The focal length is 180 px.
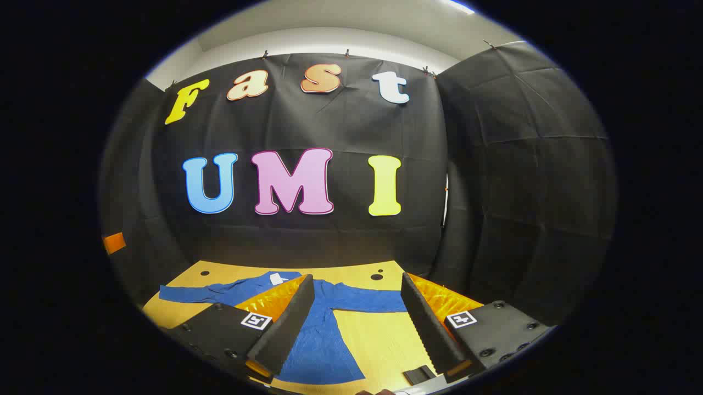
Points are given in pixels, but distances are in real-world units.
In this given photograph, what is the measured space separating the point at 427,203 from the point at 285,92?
0.980 m

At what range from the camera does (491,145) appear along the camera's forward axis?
2.023ft

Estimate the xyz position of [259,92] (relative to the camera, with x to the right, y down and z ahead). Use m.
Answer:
(-0.481, -0.641, 0.635)

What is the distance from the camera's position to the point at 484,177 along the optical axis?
26.97 inches

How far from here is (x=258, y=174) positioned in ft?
2.260

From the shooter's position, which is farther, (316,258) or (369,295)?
(316,258)

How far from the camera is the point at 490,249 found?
639 millimetres

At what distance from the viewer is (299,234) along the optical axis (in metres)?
0.768

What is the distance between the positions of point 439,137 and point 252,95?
1052mm

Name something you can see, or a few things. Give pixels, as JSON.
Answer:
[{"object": "garment", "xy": [323, 340]}, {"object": "table", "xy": [379, 340]}]

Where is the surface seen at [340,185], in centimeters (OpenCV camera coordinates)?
(-5.6, -8.4, 76.0)

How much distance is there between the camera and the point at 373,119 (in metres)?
0.767

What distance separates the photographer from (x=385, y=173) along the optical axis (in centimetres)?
80.1

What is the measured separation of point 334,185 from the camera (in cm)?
75.4

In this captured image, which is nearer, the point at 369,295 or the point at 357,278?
the point at 369,295

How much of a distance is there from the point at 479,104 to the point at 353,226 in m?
1.007

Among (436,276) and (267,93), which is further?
(436,276)

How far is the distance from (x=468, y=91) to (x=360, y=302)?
1.292 meters
